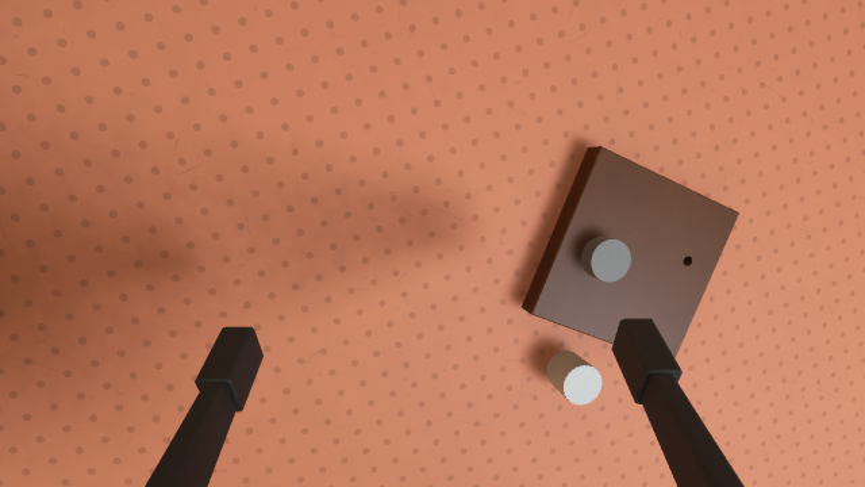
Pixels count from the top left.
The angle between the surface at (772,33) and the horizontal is 0°.
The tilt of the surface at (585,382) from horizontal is 0°.
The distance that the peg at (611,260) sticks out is 0.008 m.
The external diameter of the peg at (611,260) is 0.017 m.
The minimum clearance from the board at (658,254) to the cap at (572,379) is 0.011 m.
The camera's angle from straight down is 13°.
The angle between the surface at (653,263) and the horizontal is 0°.
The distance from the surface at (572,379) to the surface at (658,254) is 0.063 m.
